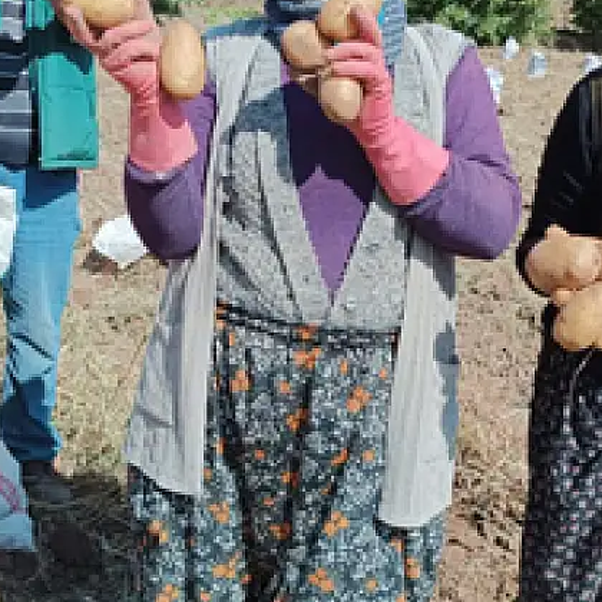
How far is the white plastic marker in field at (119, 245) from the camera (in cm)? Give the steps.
Opposite edges: (102, 222), (128, 267)
Physical size ≈ 23.9 cm
Size in pixels = √((128 − 102)² + (267 − 222)²) = 52 px
Focal length ≈ 1070 px
Distance from the camera = focal length × physical size / size in pixels = 1070 × 23.9 / 52 = 491.8 cm
